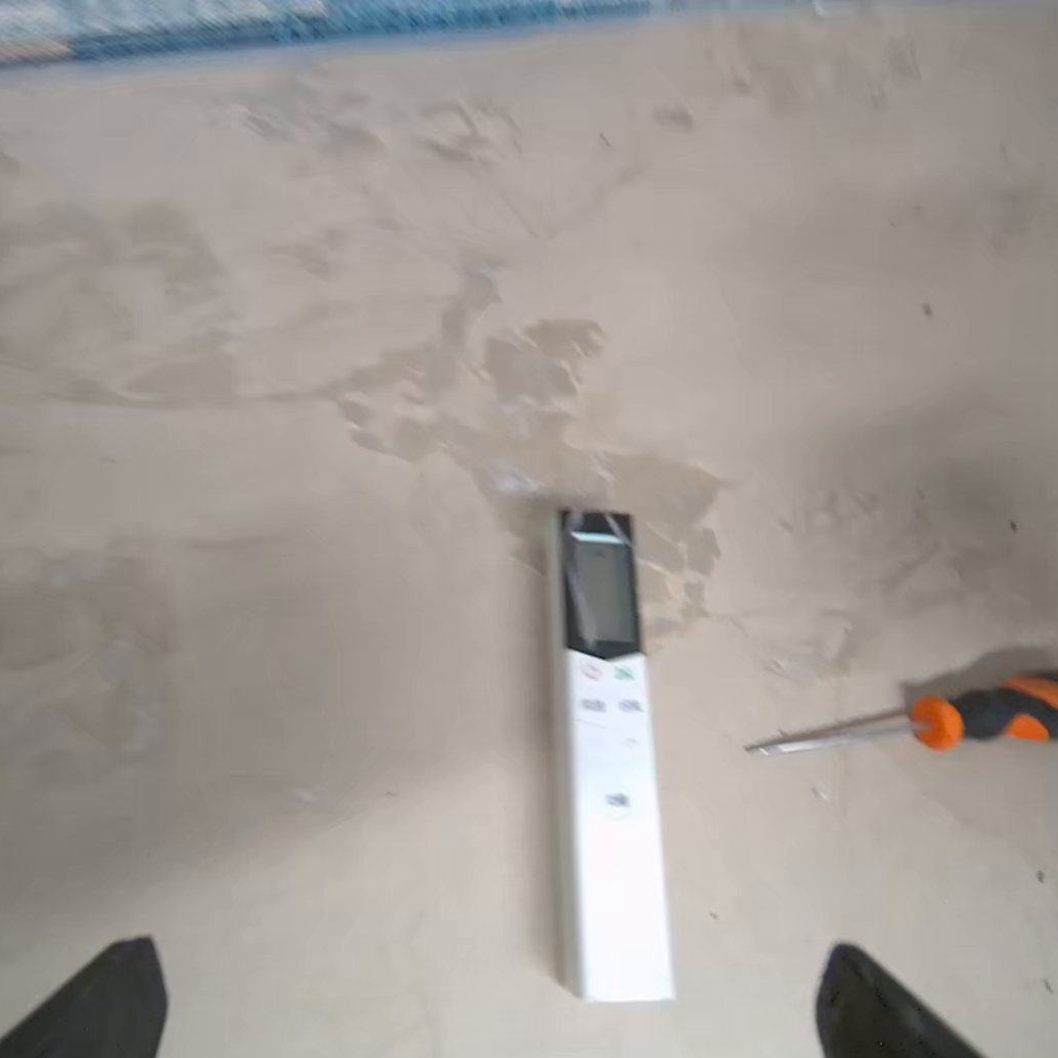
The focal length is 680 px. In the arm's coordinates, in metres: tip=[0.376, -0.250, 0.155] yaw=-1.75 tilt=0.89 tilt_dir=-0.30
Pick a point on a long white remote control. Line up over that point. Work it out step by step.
Long white remote control: at (615, 935)
Where the gripper would land: (411, 944)
Gap right in the image: about 0.059 m
Gap up in the image: about 0.003 m
Image right, in the arm's axes = (cos(yaw), sin(yaw)) = (cos(-1.75), sin(-1.75)) = (-0.178, -0.984)
Image up, in the arm's axes = (-sin(yaw), cos(yaw)) = (0.984, -0.178)
Move = gap right * image right + gap up * image up = 0.059 * (-0.178, -0.984) + 0.003 * (0.984, -0.178) = (-0.008, -0.059) m
Target = tip + move = (0.376, -0.250) + (-0.008, -0.059) = (0.368, -0.309) m
Distance to move = sqrt((-0.008)^2 + (-0.059)^2) = 0.060 m
Lined up before moving (within 0.02 m)? 0.060 >= 0.02, so no
